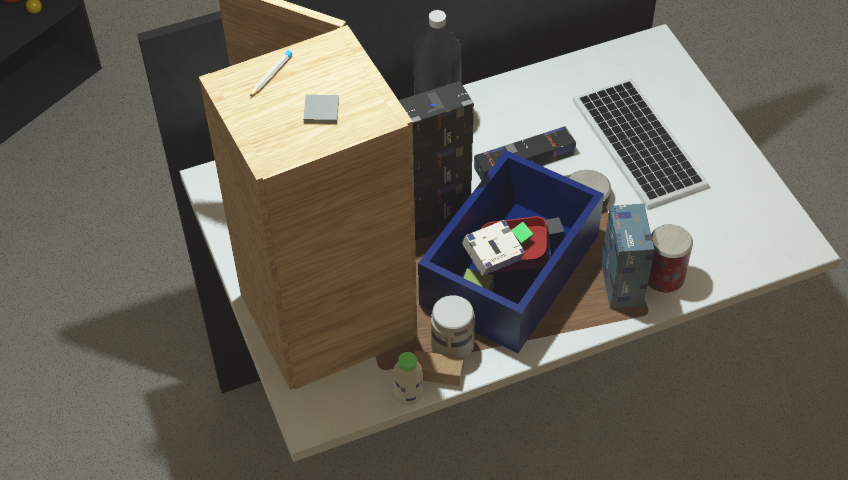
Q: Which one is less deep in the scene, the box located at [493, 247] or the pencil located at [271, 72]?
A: The pencil.
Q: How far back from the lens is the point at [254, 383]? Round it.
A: Approx. 3.4 metres.
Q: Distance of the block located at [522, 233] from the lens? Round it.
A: Approx. 2.5 metres.
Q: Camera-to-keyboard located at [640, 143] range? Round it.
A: Approx. 2.7 metres.
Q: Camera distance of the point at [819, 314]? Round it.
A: Approx. 3.5 metres.
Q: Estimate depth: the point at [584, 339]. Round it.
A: Approx. 2.4 metres.
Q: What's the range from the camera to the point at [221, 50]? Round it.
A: Approx. 2.6 metres.
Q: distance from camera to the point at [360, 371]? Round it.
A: Approx. 2.4 metres.
